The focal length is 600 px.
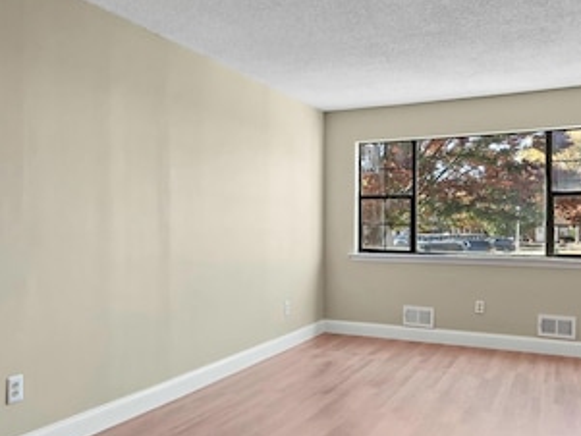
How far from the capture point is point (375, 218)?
6448 millimetres

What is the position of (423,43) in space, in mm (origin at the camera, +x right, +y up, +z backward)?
(874, 1157, -4174)

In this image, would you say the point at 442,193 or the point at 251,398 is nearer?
the point at 251,398

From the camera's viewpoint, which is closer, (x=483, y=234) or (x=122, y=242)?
(x=122, y=242)

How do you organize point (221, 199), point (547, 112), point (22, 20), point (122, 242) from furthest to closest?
1. point (547, 112)
2. point (221, 199)
3. point (122, 242)
4. point (22, 20)

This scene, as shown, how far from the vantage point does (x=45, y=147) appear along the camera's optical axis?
298cm

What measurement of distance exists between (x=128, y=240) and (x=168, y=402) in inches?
44.5

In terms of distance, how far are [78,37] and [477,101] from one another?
395cm

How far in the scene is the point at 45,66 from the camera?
3.01 m

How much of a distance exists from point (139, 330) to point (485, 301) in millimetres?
3539

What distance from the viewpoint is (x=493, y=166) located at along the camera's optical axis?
5.96 metres

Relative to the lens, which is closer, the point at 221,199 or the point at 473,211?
the point at 221,199

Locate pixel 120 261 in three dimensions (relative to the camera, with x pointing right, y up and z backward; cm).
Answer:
(-102, -26, -351)

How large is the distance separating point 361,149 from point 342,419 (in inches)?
138

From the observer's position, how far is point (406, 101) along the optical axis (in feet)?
19.9

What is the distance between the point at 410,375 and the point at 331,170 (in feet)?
8.40

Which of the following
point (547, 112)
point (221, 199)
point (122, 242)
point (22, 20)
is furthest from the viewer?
point (547, 112)

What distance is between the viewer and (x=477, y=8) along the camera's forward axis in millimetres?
3555

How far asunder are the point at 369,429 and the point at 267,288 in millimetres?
2036

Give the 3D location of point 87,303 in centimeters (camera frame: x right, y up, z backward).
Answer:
(-114, -48, -324)

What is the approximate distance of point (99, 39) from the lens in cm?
339

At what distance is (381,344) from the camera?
5874 millimetres

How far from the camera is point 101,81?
134 inches
